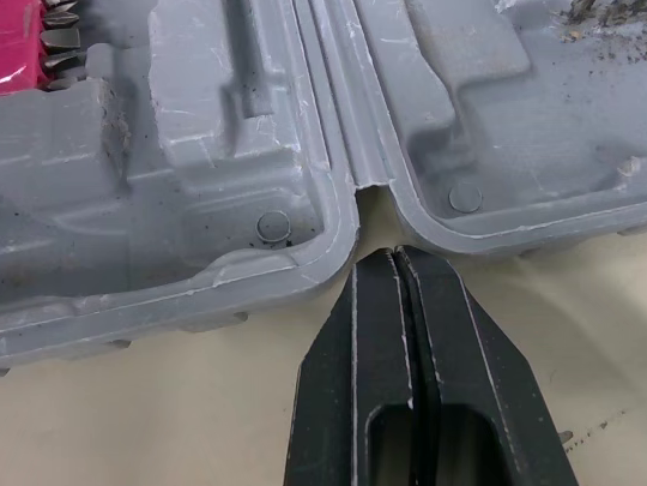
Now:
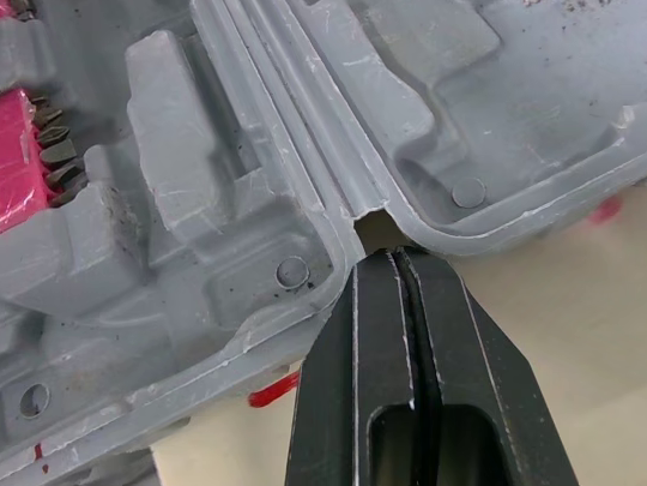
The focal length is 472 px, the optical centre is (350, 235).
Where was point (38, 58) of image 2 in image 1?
out of view
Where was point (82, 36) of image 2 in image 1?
out of view
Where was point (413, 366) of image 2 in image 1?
on the gripper
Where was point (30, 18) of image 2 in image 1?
out of view
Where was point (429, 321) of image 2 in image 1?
on the gripper
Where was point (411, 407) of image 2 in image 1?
on the gripper
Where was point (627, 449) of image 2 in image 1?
out of view
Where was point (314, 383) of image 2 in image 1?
on the gripper
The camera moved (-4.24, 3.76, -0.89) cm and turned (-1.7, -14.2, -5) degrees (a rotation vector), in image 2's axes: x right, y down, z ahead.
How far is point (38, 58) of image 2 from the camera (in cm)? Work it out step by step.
Same point in image 1: out of view, so can't triangulate
Depth ≈ 15.3 cm
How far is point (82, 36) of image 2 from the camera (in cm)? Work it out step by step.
Same point in image 1: out of view, so can't triangulate
Depth ≈ 16.6 cm
